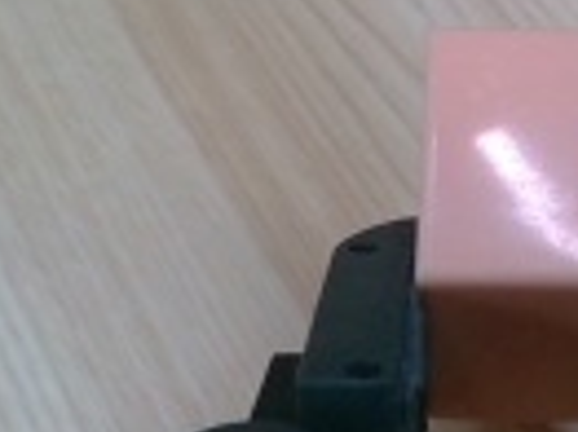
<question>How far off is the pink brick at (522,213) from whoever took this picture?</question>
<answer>About 8.2 centimeters.</answer>
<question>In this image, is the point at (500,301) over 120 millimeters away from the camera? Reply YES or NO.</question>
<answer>NO</answer>
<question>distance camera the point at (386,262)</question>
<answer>Close to 9.0 centimeters.</answer>
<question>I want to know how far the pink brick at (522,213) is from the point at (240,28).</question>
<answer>Just about 8.7 centimeters.</answer>
